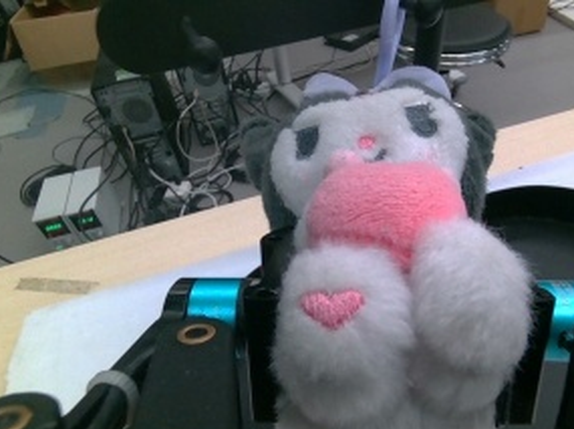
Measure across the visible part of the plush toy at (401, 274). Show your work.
Physical size: about 3.7 cm
Edge pixels: (283, 289), (519, 261)
Apparent size = sqrt((519 - 283)^2 + (289 - 261)^2) = 238 px
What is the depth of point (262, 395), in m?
0.082
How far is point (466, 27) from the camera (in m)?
1.087
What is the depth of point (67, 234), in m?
1.192
